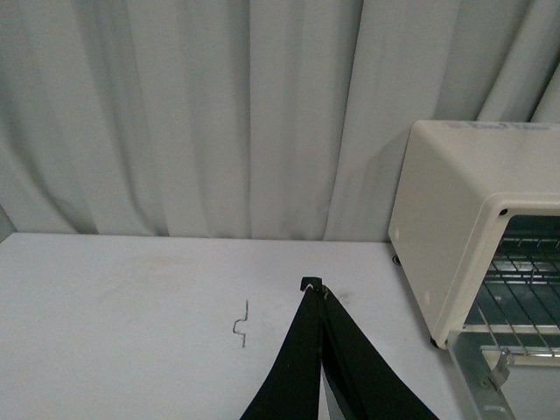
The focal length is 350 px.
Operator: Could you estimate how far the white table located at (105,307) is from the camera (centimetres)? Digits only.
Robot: 45.4
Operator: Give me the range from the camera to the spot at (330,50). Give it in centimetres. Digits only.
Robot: 39.5
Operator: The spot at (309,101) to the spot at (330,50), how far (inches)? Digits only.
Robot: 2.4
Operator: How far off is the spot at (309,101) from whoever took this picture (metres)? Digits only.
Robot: 0.428
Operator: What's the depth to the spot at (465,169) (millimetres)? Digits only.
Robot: 329
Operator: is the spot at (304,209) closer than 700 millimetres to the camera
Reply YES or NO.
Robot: YES.
